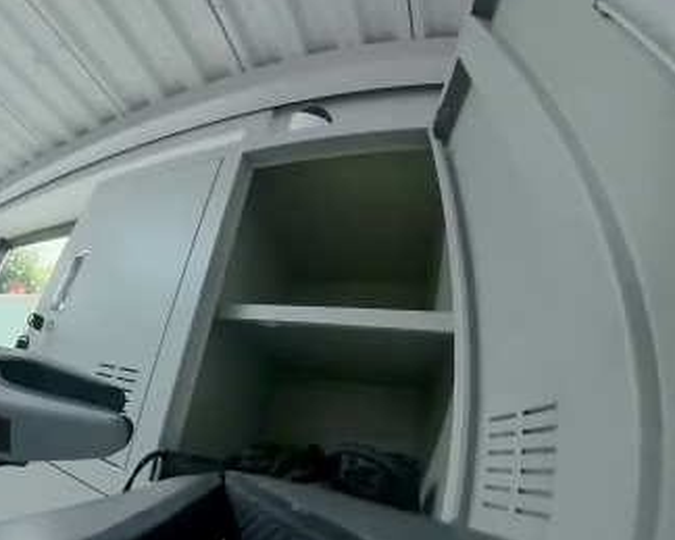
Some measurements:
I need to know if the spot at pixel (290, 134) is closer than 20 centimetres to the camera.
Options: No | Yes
No
